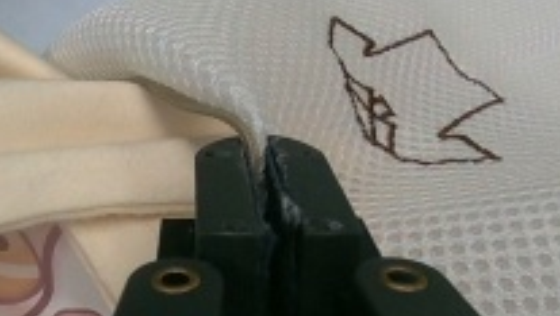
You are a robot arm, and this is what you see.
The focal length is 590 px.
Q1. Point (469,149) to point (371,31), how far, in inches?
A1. 2.7 inches

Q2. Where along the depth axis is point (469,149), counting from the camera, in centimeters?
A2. 23.6 centimeters

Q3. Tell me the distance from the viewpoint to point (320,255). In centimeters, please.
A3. 7.9 centimeters

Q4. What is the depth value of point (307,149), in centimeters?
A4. 10.9 centimeters

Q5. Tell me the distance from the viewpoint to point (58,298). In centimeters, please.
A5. 11.3 centimeters

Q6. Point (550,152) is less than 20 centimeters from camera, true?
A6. No

